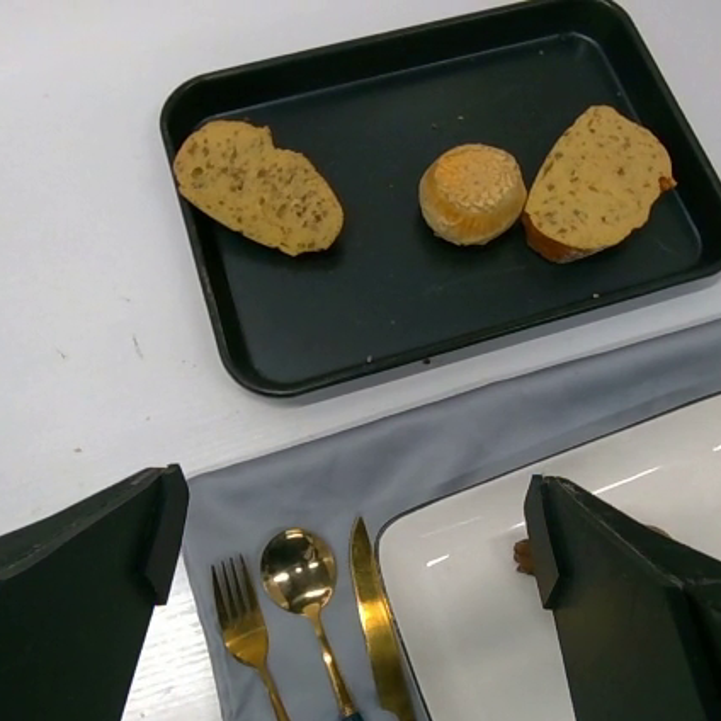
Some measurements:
Question: Where in the image can you see a gold fork?
Answer: [244, 638]

Question: Give the pixel coordinates of the round bun.
Answer: [473, 191]

Question: Locate the black tray and estimate the distance from the camera (inches).
Answer: [397, 323], 16.6 in

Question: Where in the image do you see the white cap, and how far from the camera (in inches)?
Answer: no white cap visible

